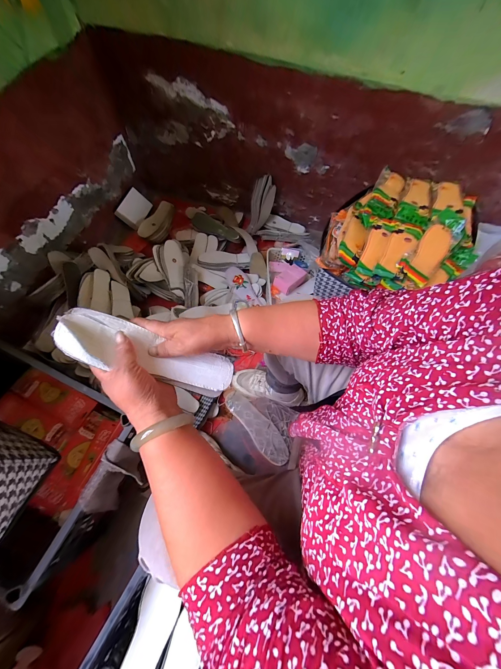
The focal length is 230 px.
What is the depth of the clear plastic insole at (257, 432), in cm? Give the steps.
Endpoints: (233, 390), (286, 464)
Physical span ≈ 28.7 cm
Span in the image = sqrt((286 - 233)^2 + (464 - 390)^2) = 91 px
Distance = focal length * physical span / span in the image = 230 * 28.7 / 91 = 72.5 cm
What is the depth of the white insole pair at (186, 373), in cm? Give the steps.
Endpoints: (55, 328), (231, 379)
Physical span ≈ 24.8 cm
Span in the image = sqrt((231 - 55)^2 + (379 - 328)^2) = 183 px
Distance = focal length * physical span / span in the image = 230 * 24.8 / 183 = 31.2 cm
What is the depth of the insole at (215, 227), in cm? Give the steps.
Endpoints: (192, 217), (239, 241)
Physical span ≈ 22.4 cm
Span in the image = sqrt((239 - 192)^2 + (241 - 217)^2) = 53 px
Distance = focal length * physical span / span in the image = 230 * 22.4 / 53 = 97.2 cm
